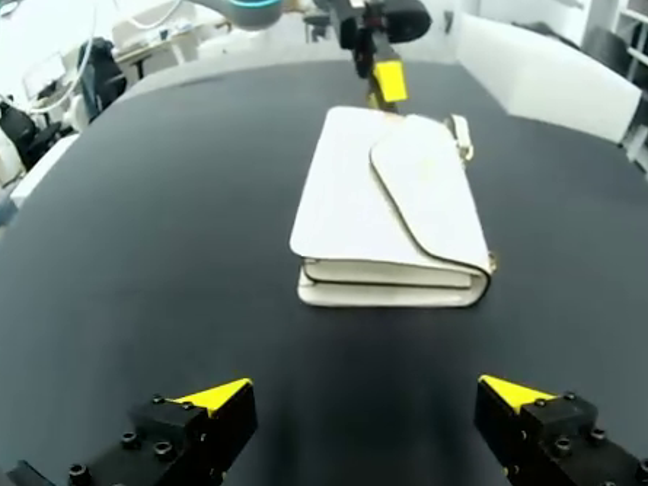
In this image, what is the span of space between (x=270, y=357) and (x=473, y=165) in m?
0.309

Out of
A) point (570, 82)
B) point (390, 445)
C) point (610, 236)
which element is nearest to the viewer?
point (390, 445)

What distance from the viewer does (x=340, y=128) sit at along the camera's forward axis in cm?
27.4

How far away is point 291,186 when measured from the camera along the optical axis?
0.320 metres

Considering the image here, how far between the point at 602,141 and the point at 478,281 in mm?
550

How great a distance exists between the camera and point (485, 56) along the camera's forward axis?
0.510m

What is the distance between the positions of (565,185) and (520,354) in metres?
0.268

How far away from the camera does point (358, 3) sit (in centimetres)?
27.6

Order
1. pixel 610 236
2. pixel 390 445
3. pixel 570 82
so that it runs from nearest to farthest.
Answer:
pixel 390 445
pixel 610 236
pixel 570 82

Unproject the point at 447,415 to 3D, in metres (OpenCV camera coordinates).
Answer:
(0.076, 0.110, 0.163)

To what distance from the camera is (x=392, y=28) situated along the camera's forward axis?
0.306 m

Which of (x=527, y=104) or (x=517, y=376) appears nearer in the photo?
(x=517, y=376)

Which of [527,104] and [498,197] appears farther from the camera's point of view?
[527,104]

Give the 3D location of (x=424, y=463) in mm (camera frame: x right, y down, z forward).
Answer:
(57, 133, 145)

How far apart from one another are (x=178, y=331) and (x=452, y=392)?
0.207 meters

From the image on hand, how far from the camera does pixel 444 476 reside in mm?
136

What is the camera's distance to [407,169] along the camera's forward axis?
22.7 centimetres

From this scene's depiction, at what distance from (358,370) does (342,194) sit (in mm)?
120

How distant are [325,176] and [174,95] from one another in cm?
60.6

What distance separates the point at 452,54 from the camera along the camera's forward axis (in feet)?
2.353

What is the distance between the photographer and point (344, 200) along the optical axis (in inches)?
8.23

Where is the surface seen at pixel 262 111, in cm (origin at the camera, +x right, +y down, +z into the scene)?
(-10.2, -21.2, 46.0)

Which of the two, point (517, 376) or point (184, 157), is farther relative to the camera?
point (184, 157)
